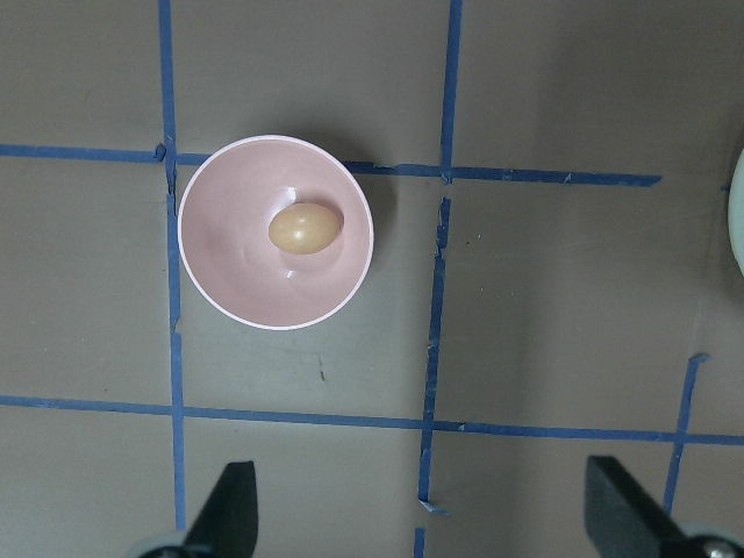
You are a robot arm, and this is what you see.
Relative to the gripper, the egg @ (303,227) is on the left.
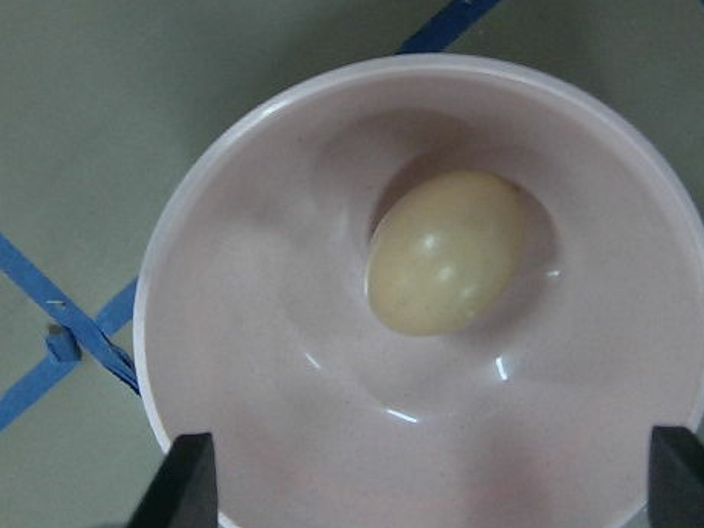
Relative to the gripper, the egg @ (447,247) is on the right.
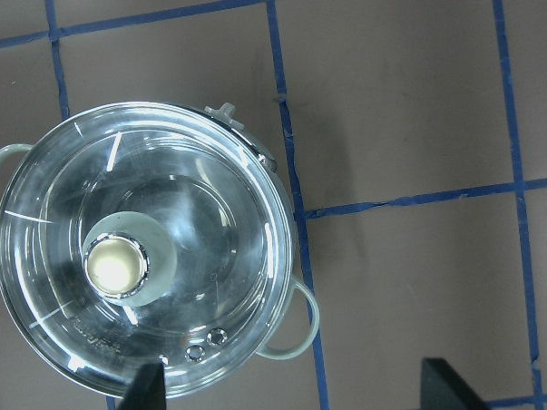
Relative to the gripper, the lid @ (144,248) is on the left.
